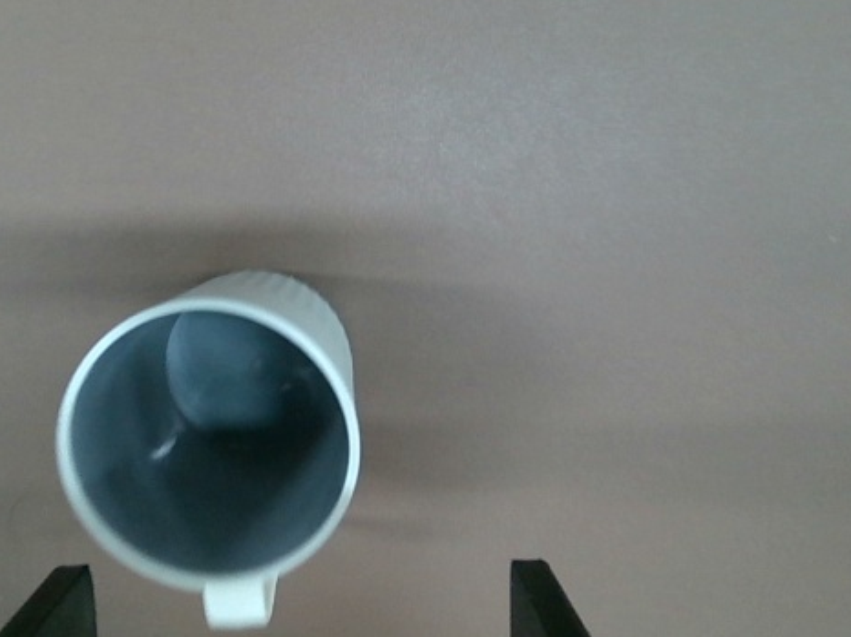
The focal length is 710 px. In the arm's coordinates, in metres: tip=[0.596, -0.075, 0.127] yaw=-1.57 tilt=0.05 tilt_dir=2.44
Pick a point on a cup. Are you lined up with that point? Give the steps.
Cup: at (210, 446)
Going straight down, the gripper lands at: (317, 492)
Error right in the picture ~ -0.049 m
Error up in the picture ~ -0.011 m, after correcting for the viewing angle (in raw pixels, the point is above the landing spot)
Picture right, in the arm's axes = (cos(yaw), sin(yaw)) = (cos(-1.57), sin(-1.57)) = (0.001, -1.000)
Picture up, in the arm's axes = (-sin(yaw), cos(yaw)) = (1.000, 0.001)
Move = error right * picture right + error up * picture up = -0.049 * (0.001, -1.000) + (-0.011) * (1.000, 0.001) = (-0.011, 0.049) m
Goal = tip + move = (0.596, -0.075) + (-0.011, 0.049) = (0.585, -0.026) m
Length of the move = sqrt((-0.011)**2 + 0.049**2) = 0.050 m
Lined up (within 0.02 m)? 0.050 >= 0.02, so no
